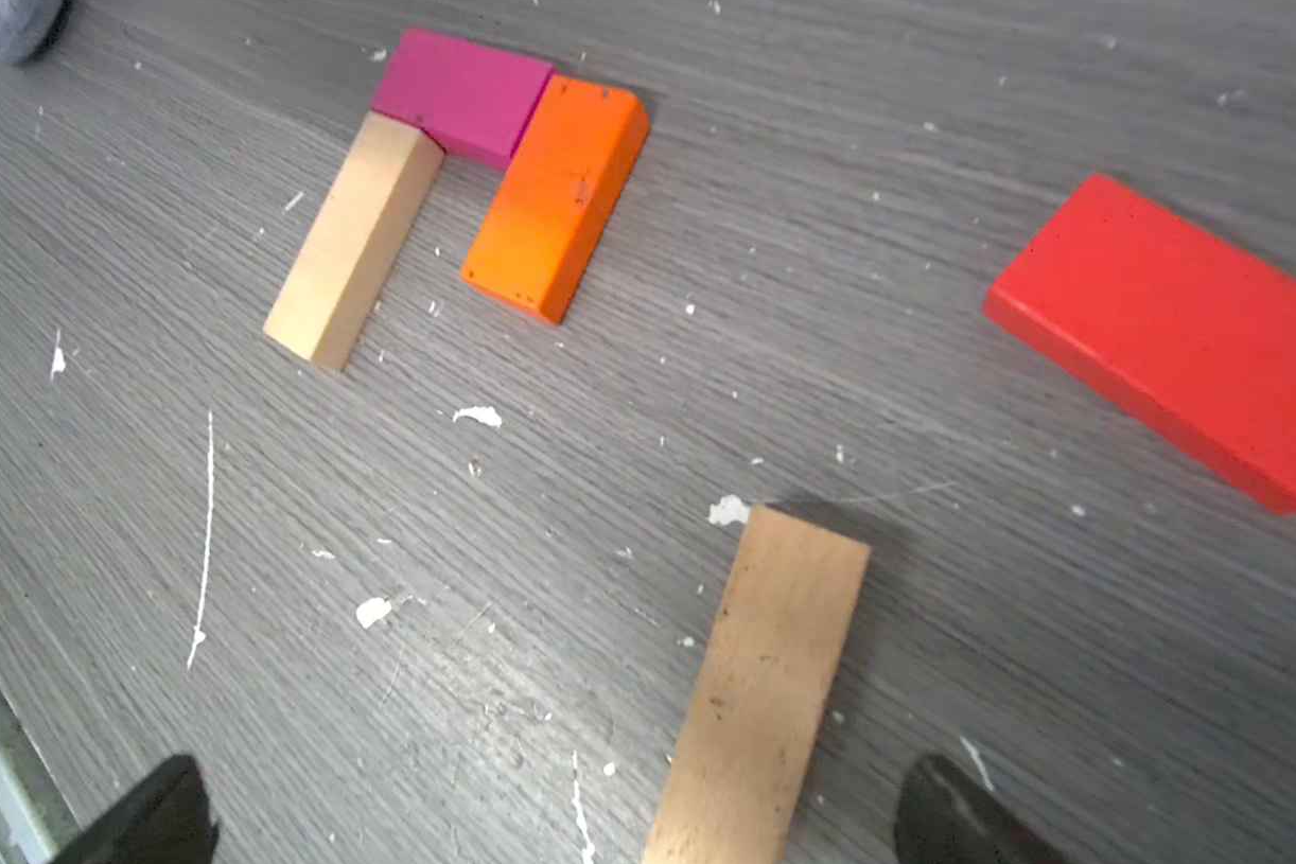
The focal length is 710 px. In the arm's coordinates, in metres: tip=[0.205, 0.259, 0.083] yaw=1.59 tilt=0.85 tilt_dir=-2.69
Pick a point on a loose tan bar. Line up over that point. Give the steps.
Loose tan bar: pixel (760, 723)
Where the gripper would land: (696, 725)
Error right in the image ≈ 0.013 m
Error up in the image ≈ 0.001 m
Image right, in the arm's axes = (cos(yaw), sin(yaw)) = (cos(1.59), sin(1.59)) = (-0.019, 1.000)
Image up, in the arm's axes = (-sin(yaw), cos(yaw)) = (-1.000, -0.019)
Move = error right × image right + error up × image up = 0.013 × (-0.019, 1.000) + 0.001 × (-1.000, -0.019) = (-0.001, 0.013) m
Target = tip + move = (0.205, 0.259) + (-0.001, 0.013) = (0.204, 0.272) m
Length of the move = √((-0.001)² + 0.013²) = 0.013 m
Lined up to begin with (within 0.02 m)? 0.013 < 0.02, so yes
